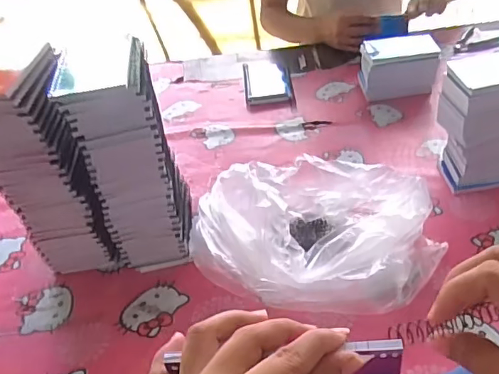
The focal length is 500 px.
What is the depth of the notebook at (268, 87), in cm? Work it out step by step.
Edges: (243, 84), (292, 84)
True size: about 10.3 cm
Apparent size = 292 - 243 = 49 px
Depth = focal length * true size / apparent size = 500 * 10.3 / 49 = 105.1 cm
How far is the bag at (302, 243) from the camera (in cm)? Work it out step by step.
Edges: (193, 221), (446, 251)
True size: about 33.6 cm
Apparent size = sqrt((446 - 193)^2 + (251 - 221)^2) = 255 px
Depth = focal length * true size / apparent size = 500 * 33.6 / 255 = 65.9 cm
